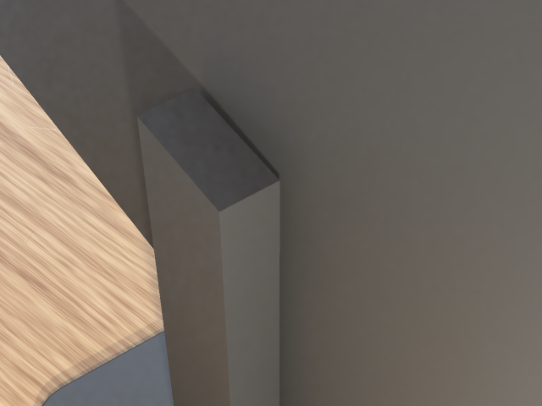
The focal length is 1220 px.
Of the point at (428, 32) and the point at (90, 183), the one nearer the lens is the point at (428, 32).
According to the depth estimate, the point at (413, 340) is 39.4cm from the camera.
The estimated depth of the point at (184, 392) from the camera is 57.2cm.
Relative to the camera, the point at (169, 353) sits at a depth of 56.2cm.
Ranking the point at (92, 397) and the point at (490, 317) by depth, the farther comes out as the point at (92, 397).
